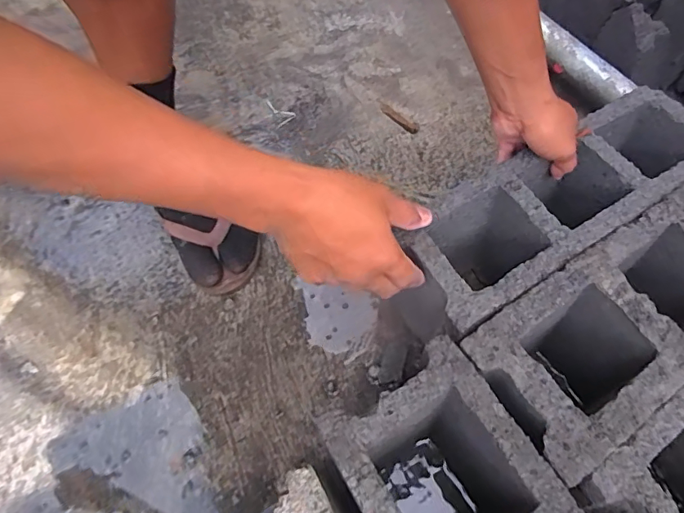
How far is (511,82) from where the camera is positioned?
39.8cm

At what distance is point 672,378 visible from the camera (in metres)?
0.368

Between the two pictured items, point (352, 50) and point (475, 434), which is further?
point (352, 50)

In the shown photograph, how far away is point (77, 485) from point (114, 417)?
0.063 m

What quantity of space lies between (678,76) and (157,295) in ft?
2.730

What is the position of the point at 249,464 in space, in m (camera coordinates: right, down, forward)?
(-0.088, 0.206, 0.543)

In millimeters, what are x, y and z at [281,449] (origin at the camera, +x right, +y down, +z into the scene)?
(-57, 194, 544)

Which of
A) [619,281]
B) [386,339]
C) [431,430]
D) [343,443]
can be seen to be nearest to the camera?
[343,443]

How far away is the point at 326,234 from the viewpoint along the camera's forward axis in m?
0.357

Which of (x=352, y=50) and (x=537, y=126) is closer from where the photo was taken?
(x=537, y=126)

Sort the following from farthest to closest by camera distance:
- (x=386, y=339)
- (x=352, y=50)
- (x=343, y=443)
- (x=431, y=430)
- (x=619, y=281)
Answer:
(x=352, y=50) > (x=386, y=339) > (x=431, y=430) > (x=619, y=281) > (x=343, y=443)

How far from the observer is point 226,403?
57.2cm

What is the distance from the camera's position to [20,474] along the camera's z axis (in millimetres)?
558

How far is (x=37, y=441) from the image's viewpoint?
0.570m

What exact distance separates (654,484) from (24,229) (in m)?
0.738

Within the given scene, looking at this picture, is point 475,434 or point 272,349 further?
point 272,349

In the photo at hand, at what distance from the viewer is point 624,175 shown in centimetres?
46.1

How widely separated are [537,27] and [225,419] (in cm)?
49.2

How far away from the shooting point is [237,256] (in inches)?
24.70

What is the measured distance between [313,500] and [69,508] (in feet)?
1.010

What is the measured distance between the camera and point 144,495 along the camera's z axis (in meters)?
0.537

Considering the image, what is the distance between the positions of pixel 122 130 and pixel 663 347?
0.415 m

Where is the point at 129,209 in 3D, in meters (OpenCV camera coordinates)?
(-0.276, -0.067, 0.694)
